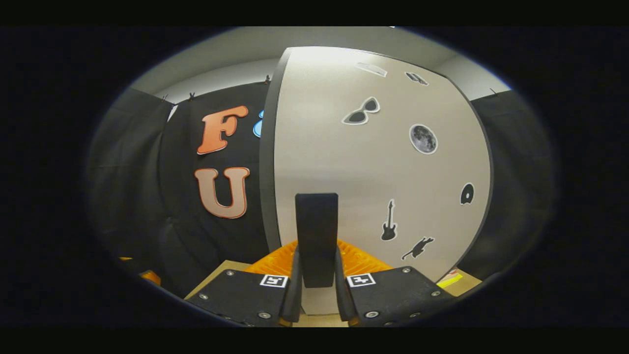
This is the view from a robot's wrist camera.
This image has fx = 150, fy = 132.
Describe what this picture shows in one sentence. A fisheye view shows a black and orange gripper in front of a large pale panel with stickers such as sunglasses, a moon and a guitar, beside a dark cloth with colorful letters.
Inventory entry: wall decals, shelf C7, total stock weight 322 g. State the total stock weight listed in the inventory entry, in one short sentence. The total stock weight listed is 322 g.
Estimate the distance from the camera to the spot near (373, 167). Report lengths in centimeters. 15.3 centimetres
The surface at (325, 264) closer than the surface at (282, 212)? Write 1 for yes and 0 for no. 1
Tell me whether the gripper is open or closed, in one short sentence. The gripper looks mostly closed, with a dark upright bar between its jaws.
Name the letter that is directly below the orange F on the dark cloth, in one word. U
